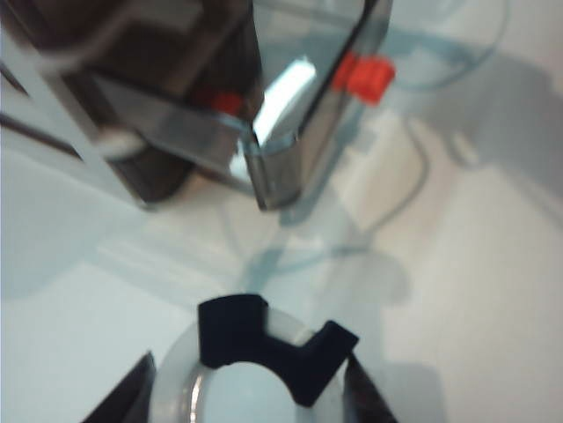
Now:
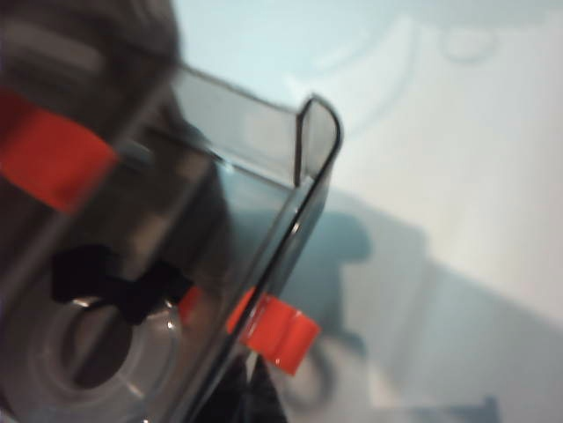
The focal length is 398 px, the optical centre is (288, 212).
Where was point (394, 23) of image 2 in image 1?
out of view
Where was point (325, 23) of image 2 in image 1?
out of view
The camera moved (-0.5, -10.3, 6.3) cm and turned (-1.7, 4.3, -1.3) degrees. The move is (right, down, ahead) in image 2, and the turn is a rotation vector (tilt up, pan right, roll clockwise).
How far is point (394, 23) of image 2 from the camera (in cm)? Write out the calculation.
Same point in image 1: out of view, so can't triangulate
Depth by eye ≈ 28.7 cm
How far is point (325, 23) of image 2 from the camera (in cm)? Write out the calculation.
Same point in image 1: out of view, so can't triangulate
Depth by eye ≈ 28.6 cm
